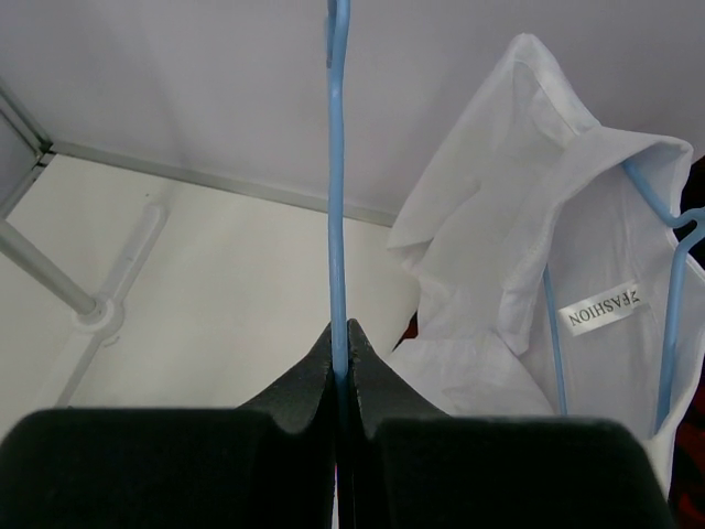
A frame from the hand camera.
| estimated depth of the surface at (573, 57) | 42.0 cm. |
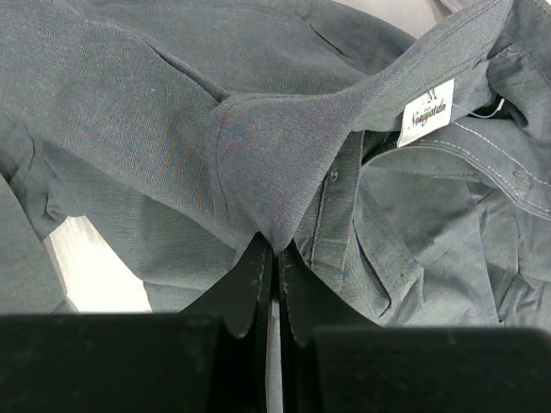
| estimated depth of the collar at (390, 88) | 14.0 cm. |
